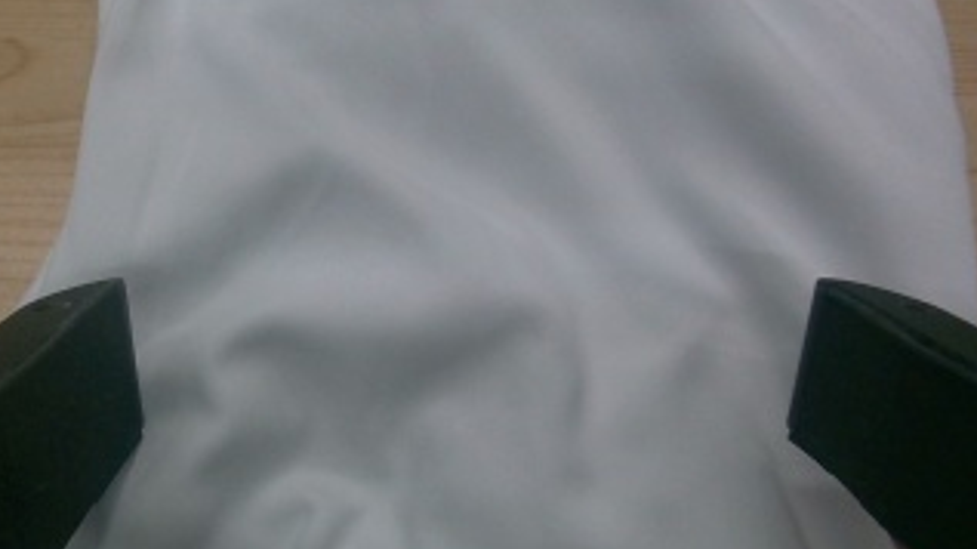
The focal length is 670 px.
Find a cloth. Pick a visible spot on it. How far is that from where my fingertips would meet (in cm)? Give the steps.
Where the fingertips would meet: pixel (458, 294), depth ≈ 11.2 cm
Cloth: pixel (494, 239), depth ≈ 9.4 cm
Ahead = object depth − fingertip depth = 9.4 − 11.2 = -1.8 cm
Right of the fingertips ≈ 0.4 cm
Down from the fingertips ≈ -0.9 cm
Distance = √(ahead² + right² + down²) = √((-1.8)² + 0.4² + (-0.9)²) = 2.1 cm
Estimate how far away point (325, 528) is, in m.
0.082
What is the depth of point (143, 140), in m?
0.097
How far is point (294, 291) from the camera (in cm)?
8.7
